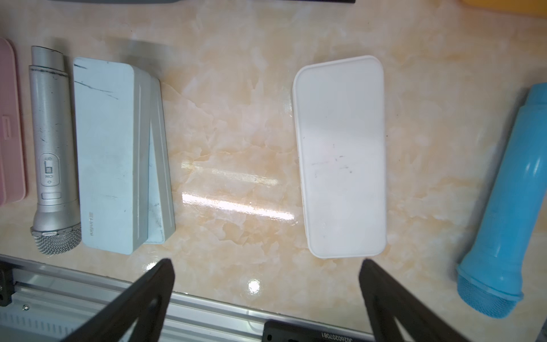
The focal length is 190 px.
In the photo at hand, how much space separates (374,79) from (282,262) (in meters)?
0.23

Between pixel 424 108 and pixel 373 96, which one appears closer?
pixel 373 96

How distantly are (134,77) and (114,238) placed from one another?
170 mm

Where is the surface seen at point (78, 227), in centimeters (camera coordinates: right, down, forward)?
(-25.3, 8.0, 25.5)

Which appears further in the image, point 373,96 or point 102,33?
point 102,33

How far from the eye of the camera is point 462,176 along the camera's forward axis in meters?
0.23

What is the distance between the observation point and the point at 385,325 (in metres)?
0.08

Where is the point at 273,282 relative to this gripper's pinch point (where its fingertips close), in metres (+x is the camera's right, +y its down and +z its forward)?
(0.008, 0.105, 0.176)

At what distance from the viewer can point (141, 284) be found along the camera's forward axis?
7.5cm

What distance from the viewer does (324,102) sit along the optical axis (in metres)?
0.20

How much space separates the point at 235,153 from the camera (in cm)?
24.3

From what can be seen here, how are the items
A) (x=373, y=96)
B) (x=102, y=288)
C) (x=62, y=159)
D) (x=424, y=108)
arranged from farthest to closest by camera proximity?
(x=102, y=288) > (x=62, y=159) > (x=424, y=108) > (x=373, y=96)

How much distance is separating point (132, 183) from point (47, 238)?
14.2 cm

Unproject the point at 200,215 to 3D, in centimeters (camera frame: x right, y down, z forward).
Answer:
(-9.1, 6.6, 26.2)

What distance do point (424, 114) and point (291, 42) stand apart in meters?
0.17

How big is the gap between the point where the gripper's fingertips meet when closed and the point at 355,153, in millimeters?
157

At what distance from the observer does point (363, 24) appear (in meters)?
0.21

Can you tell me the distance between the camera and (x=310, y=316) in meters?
0.28

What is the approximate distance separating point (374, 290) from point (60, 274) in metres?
0.44

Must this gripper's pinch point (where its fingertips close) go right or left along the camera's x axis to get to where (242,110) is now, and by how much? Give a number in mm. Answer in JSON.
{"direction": "left", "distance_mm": 31}

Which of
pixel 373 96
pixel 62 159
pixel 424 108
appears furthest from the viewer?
pixel 62 159

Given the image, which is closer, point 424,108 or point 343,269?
point 424,108

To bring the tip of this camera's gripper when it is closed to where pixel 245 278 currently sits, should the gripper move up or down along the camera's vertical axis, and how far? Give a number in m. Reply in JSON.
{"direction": "down", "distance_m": 0.101}

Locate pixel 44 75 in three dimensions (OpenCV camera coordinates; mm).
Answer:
(-252, -93, 216)

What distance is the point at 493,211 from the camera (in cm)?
21.2

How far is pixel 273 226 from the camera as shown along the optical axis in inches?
10.10

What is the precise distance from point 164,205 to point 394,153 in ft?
0.95
